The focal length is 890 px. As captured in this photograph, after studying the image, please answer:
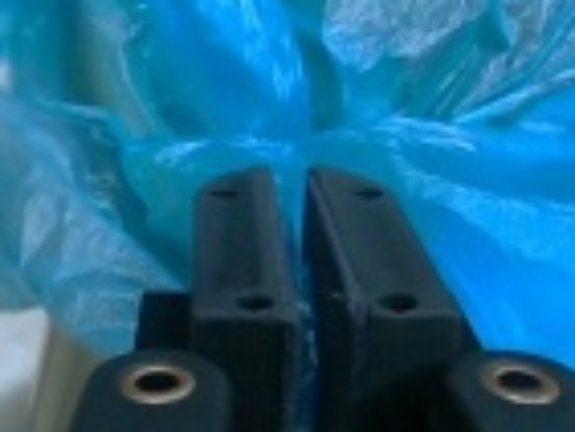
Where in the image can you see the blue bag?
[479, 34]

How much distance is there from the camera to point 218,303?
0.081m

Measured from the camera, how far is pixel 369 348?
0.261 ft

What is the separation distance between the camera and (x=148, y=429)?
0.066m

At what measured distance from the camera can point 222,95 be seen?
0.161m
